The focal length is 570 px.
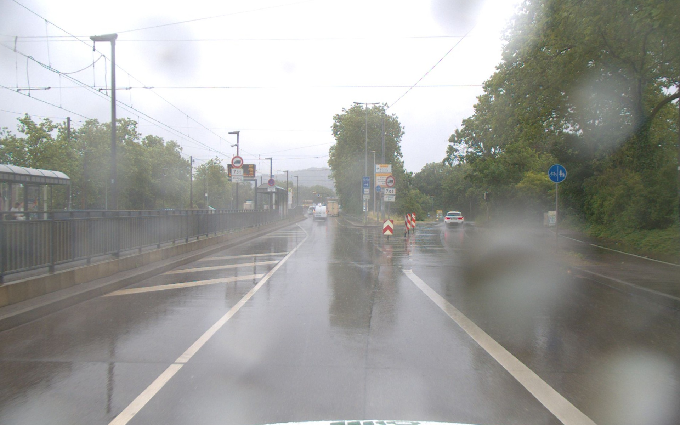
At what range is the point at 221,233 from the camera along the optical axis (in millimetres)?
22986

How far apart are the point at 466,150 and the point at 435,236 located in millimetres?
37808

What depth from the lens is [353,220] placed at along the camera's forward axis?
29.4 m

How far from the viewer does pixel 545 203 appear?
178 ft

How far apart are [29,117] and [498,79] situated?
52.0 metres

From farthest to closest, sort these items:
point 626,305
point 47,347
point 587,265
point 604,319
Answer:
point 587,265, point 626,305, point 47,347, point 604,319

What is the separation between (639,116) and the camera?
79.9ft

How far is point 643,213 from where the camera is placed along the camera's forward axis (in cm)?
2406

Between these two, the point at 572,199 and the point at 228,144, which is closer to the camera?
the point at 228,144

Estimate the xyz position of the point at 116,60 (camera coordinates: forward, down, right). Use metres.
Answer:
(12.70, -3.15, -5.09)

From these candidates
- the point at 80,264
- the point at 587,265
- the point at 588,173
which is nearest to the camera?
the point at 80,264

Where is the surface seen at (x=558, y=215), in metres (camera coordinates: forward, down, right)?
(49.76, 0.55, 18.55)

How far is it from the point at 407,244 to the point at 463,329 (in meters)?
26.2

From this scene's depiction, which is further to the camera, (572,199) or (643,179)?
(572,199)

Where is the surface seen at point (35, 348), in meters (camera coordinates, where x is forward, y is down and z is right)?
(8.79, 2.04, -4.76)

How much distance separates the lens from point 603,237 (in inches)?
1110

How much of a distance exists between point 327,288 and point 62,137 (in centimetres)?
5722

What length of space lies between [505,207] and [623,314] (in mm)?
48384

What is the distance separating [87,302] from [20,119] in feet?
194

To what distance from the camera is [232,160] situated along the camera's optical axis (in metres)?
28.3

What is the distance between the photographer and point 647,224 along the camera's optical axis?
951 inches

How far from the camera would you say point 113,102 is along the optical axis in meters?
12.6

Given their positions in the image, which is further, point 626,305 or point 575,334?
point 626,305
